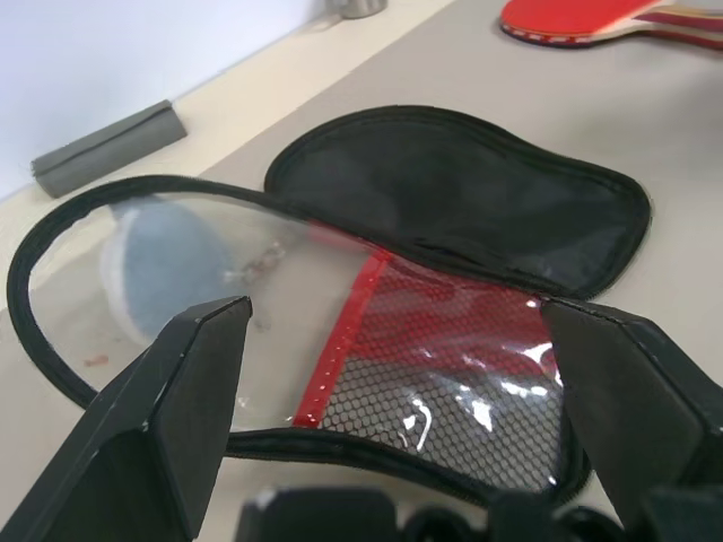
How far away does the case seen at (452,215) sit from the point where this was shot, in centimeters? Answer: Somewhere near 28.1 cm.
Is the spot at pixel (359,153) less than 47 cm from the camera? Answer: Yes
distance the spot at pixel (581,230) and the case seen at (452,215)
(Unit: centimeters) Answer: My estimate is 7.5 cm.
